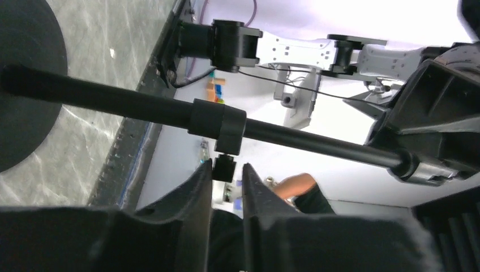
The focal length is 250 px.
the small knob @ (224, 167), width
1.2 centimetres.
